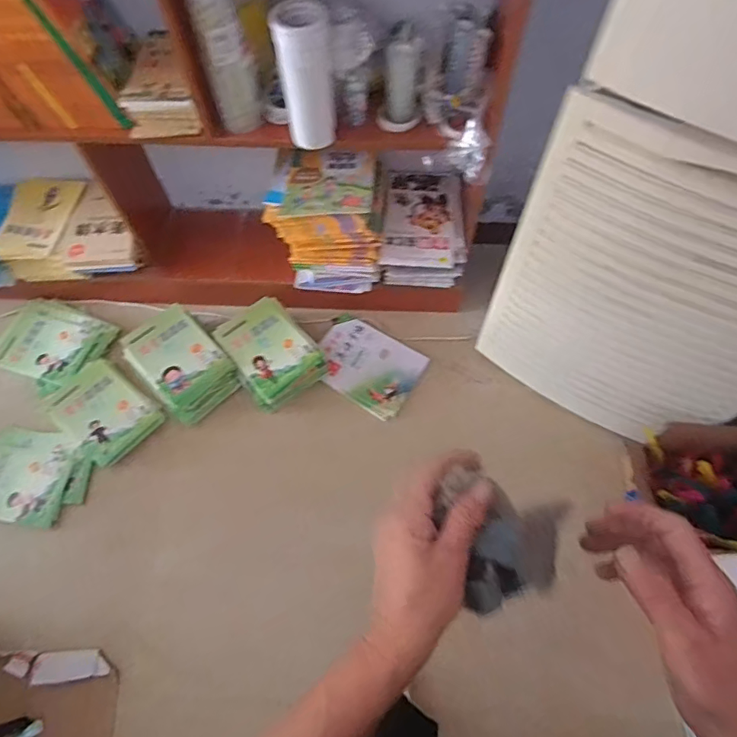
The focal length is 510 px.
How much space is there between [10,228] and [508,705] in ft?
6.103

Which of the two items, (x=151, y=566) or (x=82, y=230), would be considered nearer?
(x=151, y=566)

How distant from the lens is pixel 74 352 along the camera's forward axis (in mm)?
1546

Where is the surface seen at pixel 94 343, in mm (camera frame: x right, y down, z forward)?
(-828, -75, 1547)

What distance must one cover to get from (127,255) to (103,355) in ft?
1.001

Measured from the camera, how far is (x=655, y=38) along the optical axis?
0.713 m

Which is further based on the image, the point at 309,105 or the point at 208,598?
the point at 208,598

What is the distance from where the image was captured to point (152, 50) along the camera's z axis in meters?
1.113

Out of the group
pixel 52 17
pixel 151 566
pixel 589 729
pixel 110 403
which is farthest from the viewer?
pixel 110 403

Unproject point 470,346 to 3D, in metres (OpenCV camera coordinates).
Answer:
(0.315, -0.067, 1.586)

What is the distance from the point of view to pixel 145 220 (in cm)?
167.4

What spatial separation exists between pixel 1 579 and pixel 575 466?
5.087 feet

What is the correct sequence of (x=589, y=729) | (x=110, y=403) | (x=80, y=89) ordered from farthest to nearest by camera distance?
(x=110, y=403) > (x=589, y=729) > (x=80, y=89)

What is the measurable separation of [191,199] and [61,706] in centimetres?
141.6

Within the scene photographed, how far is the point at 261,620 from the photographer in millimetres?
1390

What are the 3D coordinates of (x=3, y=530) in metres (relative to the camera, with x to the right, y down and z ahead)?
(-0.930, 0.412, 1.303)

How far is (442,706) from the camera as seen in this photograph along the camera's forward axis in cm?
124.7

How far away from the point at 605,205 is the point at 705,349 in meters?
0.408

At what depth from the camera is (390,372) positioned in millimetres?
1535

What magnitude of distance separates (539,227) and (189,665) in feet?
4.372

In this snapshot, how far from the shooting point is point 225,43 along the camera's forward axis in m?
0.973

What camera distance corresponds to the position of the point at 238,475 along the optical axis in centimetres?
145.2

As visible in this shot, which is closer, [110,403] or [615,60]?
[615,60]
